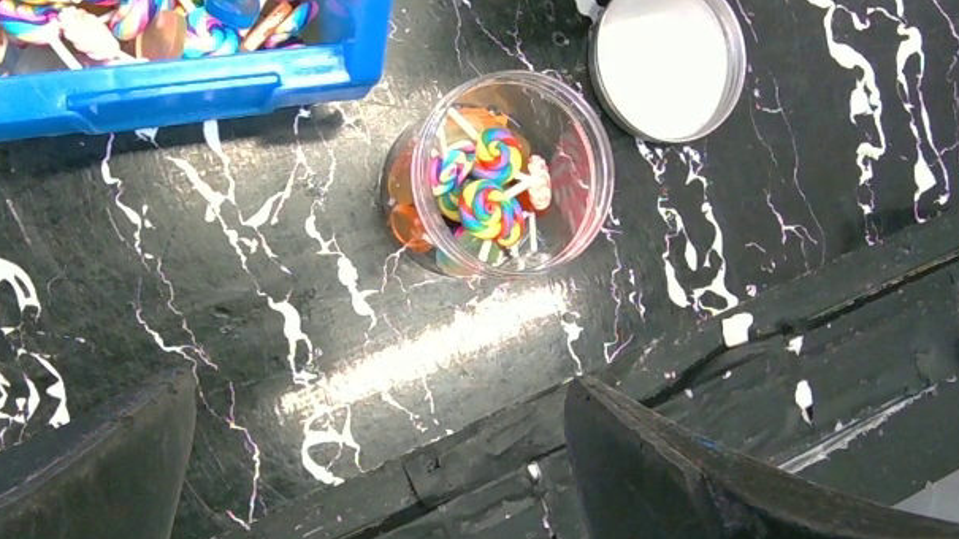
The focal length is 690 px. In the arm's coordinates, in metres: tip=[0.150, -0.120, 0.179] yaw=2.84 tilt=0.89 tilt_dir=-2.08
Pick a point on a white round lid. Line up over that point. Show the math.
White round lid: at (668, 53)
Going straight down, the gripper lands at: (290, 342)
Gap right in the image ≈ 0.190 m
Gap up in the image ≈ 0.146 m
Image right, in the arm's axes = (cos(yaw), sin(yaw)) = (cos(2.84), sin(2.84)) = (-0.955, 0.297)
Image up, in the arm's axes = (-sin(yaw), cos(yaw)) = (-0.297, -0.955)
Move = gap right × image right + gap up × image up = 0.190 × (-0.955, 0.297) + 0.146 × (-0.297, -0.955) = (-0.225, -0.083) m
Target = tip + move = (0.150, -0.120) + (-0.225, -0.083) = (-0.075, -0.203) m
Distance to move = √((-0.225)² + (-0.083)²) = 0.240 m
Lined up before moving (within 0.02 m)? 0.240 ≥ 0.02, so no
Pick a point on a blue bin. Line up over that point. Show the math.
Blue bin: at (126, 97)
Going straight down, the gripper lands at: (290, 342)
Gap right in the image ≈ -0.065 m
Gap up in the image ≈ 0.090 m
Image right, in the arm's axes = (cos(yaw), sin(yaw)) = (cos(2.84), sin(2.84)) = (-0.955, 0.297)
Image up, in the arm's axes = (-sin(yaw), cos(yaw)) = (-0.297, -0.955)
Move = gap right × image right + gap up × image up = -0.065 × (-0.955, 0.297) + 0.090 × (-0.297, -0.955) = (0.035, -0.105) m
Target = tip + move = (0.150, -0.120) + (0.035, -0.105) = (0.185, -0.225) m
Distance to move = √(0.035² + (-0.105)²) = 0.111 m
Lined up before moving (within 0.02 m)? 0.111 ≥ 0.02, so no
